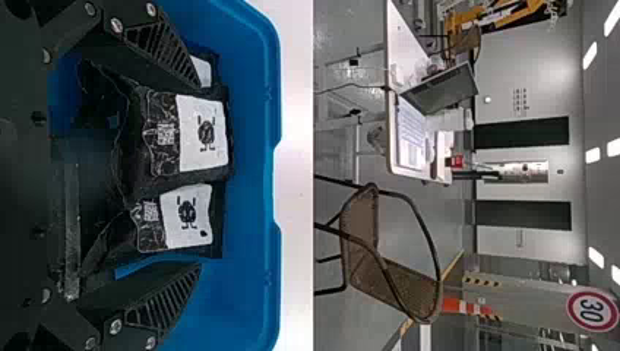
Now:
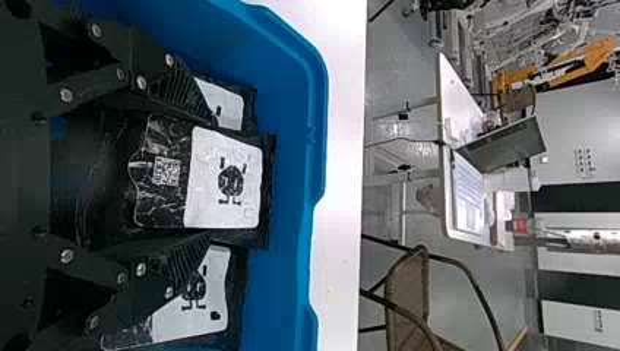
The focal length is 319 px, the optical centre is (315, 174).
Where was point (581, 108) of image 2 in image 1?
[522, 49]
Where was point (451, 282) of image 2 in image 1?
[400, 215]
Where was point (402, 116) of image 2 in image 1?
[353, 62]
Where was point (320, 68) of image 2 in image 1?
[273, 36]
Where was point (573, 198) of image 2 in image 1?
[509, 134]
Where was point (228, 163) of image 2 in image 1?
[203, 119]
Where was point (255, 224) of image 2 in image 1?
[226, 162]
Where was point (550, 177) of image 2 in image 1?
[491, 116]
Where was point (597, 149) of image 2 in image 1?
[532, 89]
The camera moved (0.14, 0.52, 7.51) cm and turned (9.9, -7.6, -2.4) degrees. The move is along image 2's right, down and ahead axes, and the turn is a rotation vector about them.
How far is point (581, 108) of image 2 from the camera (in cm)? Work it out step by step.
Same point in image 1: (522, 49)
Lens distortion: small
Without the rotation = (522, 49) rotated by (-9.9, 7.6, 2.4) degrees = (579, 110)
Disparity in x = 579 − 581 = -2 px, too small to triangulate
Estimated depth ≈ 797.0 cm
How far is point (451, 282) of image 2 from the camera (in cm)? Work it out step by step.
Same point in image 1: (400, 215)
Lens distortion: small
Without the rotation = (400, 215) rotated by (-9.9, 7.6, 2.4) degrees = (449, 281)
Disparity in x = 449 − 451 = -2 px, too small to triangulate
Estimated depth ≈ 331.8 cm
